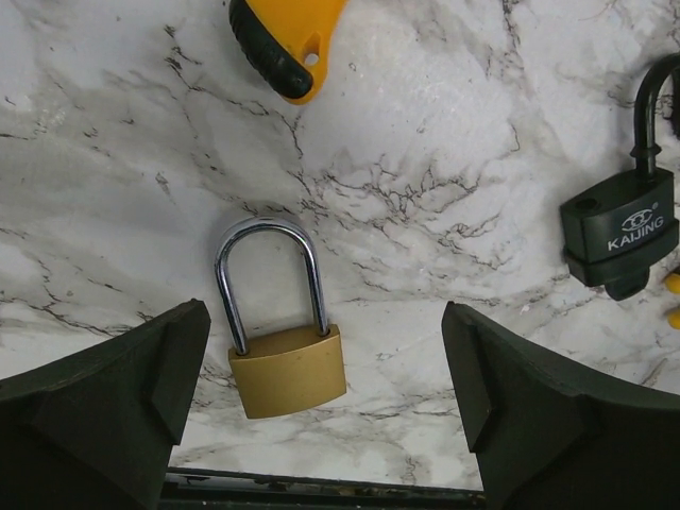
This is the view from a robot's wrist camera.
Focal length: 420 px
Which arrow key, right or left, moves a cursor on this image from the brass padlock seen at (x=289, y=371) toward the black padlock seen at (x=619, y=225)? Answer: right
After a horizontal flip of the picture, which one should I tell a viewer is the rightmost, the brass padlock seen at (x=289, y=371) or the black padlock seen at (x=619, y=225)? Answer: the brass padlock
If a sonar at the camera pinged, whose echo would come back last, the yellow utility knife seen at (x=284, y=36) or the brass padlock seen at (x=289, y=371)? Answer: the brass padlock
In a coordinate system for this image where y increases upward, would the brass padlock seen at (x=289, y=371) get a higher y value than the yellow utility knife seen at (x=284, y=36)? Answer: no
